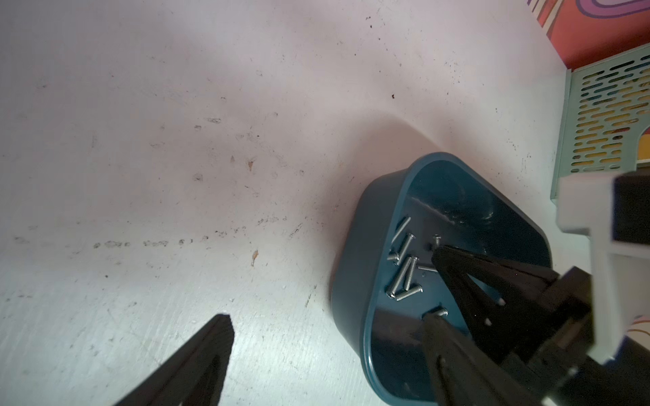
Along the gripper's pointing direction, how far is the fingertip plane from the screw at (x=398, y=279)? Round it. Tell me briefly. 10 cm in the pointing direction.
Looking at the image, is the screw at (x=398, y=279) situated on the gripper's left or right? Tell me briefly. The answer is right.
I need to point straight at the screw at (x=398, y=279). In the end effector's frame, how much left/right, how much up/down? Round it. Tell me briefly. Move the gripper 7 cm right and 8 cm down.
